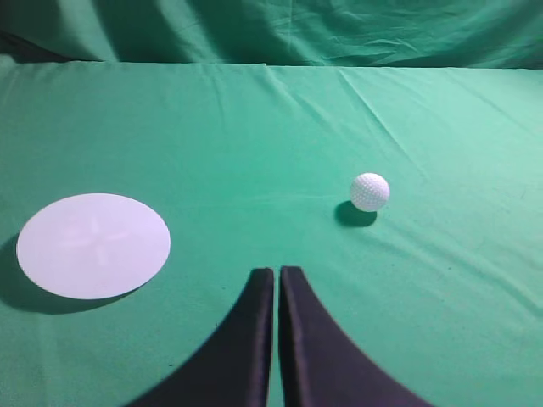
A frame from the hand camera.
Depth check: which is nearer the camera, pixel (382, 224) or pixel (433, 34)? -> Pixel (382, 224)
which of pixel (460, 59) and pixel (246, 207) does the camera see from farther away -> Pixel (460, 59)
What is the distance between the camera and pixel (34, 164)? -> Roughly 17.4in
